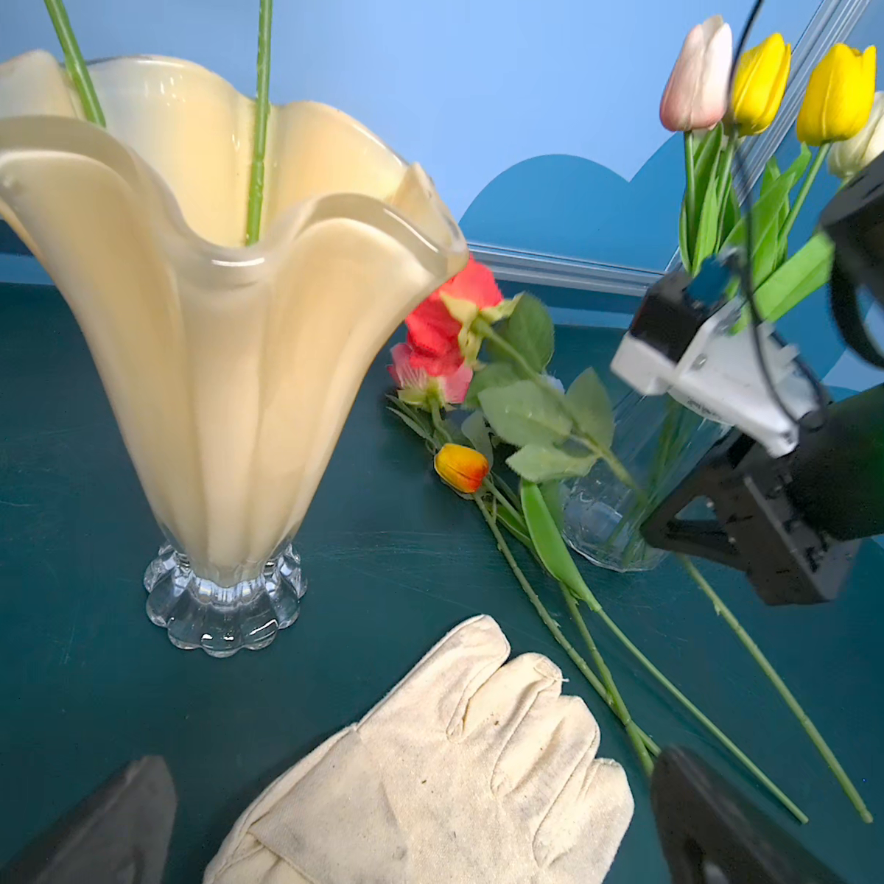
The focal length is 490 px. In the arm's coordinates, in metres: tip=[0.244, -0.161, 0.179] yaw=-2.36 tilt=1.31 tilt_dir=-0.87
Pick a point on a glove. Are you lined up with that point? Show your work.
Glove: pixel (464, 787)
Spot straight below the gripper: below the image
Offset right in the image ≈ 0.075 m
Offset up in the image ≈ 0.048 m
Image right, in the arm's axes = (cos(yaw), sin(yaw)) = (cos(-2.36), sin(-2.36)) = (-0.710, -0.704)
Image up, in the arm's axes = (-sin(yaw), cos(yaw)) = (0.704, -0.710)
Move = offset right · image right + offset up · image up = 0.075 · (-0.710, -0.704) + 0.048 · (0.704, -0.710) = (-0.019, -0.087) m
Target = tip + move = (0.244, -0.161) + (-0.019, -0.087) = (0.225, -0.248) m
Length of the move = √((-0.019)² + (-0.087)²) = 0.089 m
Lined up (within 0.02 m)? 0.089 ≥ 0.02, so no
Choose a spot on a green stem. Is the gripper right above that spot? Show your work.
Green stem: pixel (852, 793)
Spot straight below the gripper: below the image
Offset right in the image ≈ 0.348 m
Offset up in the image ≈ 0.067 m
Image right, in the arm's axes = (cos(yaw), sin(yaw)) = (cos(-2.36), sin(-2.36)) = (-0.710, -0.704)
Image up, in the arm's axes = (-sin(yaw), cos(yaw)) = (0.704, -0.710)
Move = offset right · image right + offset up · image up = 0.348 · (-0.710, -0.704) + 0.067 · (0.704, -0.710) = (-0.200, -0.293) m
Target = tip + move = (0.244, -0.161) + (-0.200, -0.293) = (0.044, -0.454) m
Length of the move = √((-0.200)² + (-0.293)²) = 0.355 m
Lined up (within 0.02 m)? 0.355 ≥ 0.02, so no
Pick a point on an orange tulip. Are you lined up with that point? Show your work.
Orange tulip: pixel (459, 462)
Spot straight below the gripper: below the image
Offset right in the image ≈ 0.080 m
Offset up in the image ≈ 0.259 m
Image right, in the arm's axes = (cos(yaw), sin(yaw)) = (cos(-2.36), sin(-2.36)) = (-0.710, -0.704)
Image up, in the arm's axes = (-sin(yaw), cos(yaw)) = (0.704, -0.710)
Move = offset right · image right + offset up · image up = 0.080 · (-0.710, -0.704) + 0.259 · (0.704, -0.710) = (0.126, -0.240) m
Target = tip + move = (0.244, -0.161) + (0.126, -0.240) = (0.370, -0.401) m
Length of the move = √(0.126² + (-0.240)²) = 0.271 m
Lined up (within 0.02 m)? 0.271 ≥ 0.02, so no
